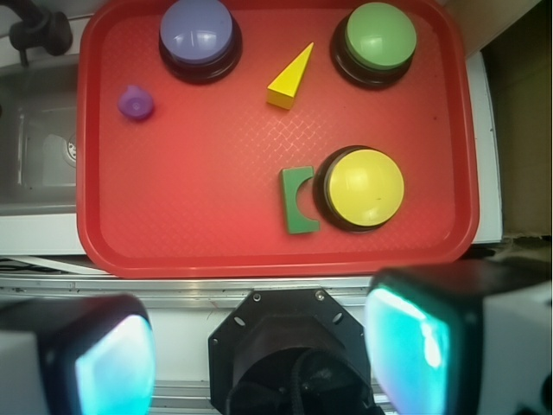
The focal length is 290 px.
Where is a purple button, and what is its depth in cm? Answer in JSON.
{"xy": [200, 33], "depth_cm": 26.2}
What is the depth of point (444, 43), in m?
0.30
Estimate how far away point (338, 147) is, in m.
0.30
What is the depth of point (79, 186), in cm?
27.6
